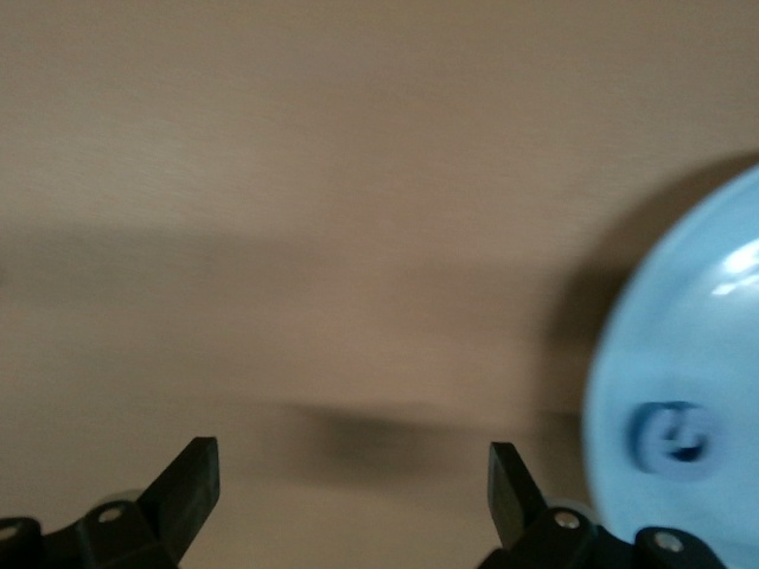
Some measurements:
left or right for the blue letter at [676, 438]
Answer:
Right, no doubt.
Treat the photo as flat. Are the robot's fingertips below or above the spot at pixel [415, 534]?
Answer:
The robot's fingertips appear above the spot at pixel [415, 534] in the photo.
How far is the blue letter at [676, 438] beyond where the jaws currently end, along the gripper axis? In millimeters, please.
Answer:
10 mm more.
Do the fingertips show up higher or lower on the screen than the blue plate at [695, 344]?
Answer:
The fingertips are lower in the 2D image.
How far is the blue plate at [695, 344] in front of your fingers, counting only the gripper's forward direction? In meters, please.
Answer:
Approx. 0.016 m.
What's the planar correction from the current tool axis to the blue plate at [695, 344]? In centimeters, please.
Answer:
The gripper should go 13.1 cm right and 4.0 cm up.
